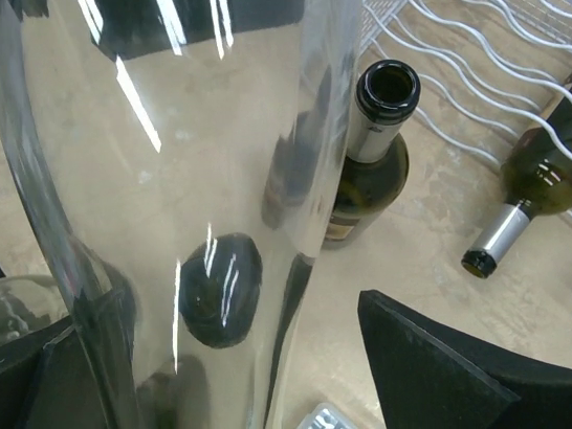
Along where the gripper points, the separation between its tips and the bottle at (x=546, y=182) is nine inches.
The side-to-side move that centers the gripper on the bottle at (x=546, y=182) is eleven inches right.
